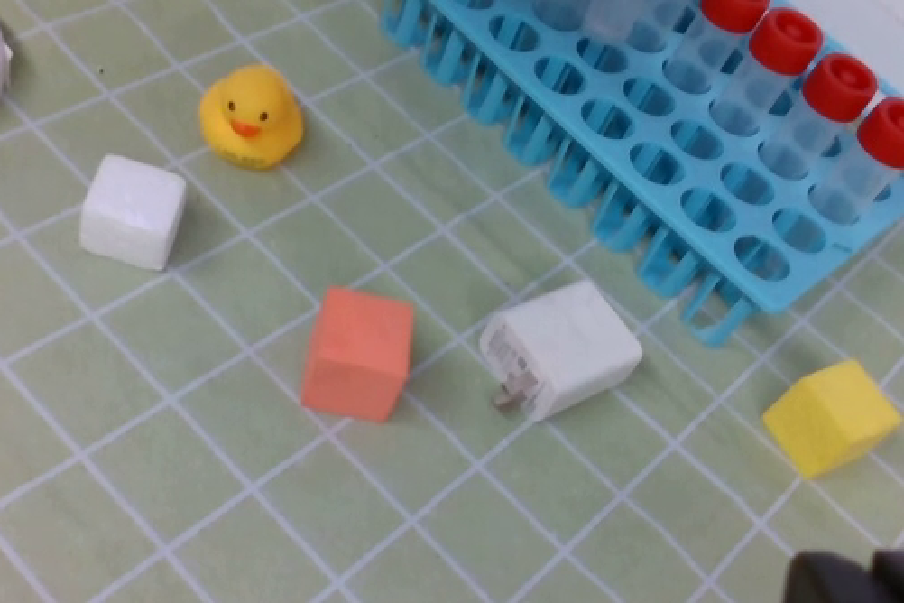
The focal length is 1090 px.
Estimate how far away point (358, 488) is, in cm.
44.0
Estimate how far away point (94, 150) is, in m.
0.500
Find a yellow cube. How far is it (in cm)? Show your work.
Location: (829, 416)
Edge pixels: (785, 452), (876, 383)
Apparent size = sqrt((876 - 785)^2 + (452 - 383)^2) = 114 px
Physical size: about 5.1 cm
Distance = focal length * physical size / apparent size = 1090 * 5.1 / 114 = 48.8 cm
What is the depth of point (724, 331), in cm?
53.1
